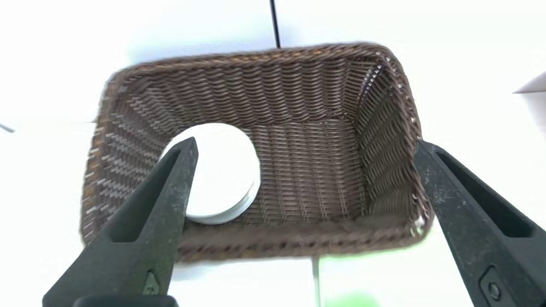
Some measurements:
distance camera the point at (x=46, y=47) 316 mm.
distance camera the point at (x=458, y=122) 373 mm.
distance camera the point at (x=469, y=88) 370 mm.
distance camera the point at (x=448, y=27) 287 mm.
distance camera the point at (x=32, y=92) 379 mm.
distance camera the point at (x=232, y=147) 342 mm.
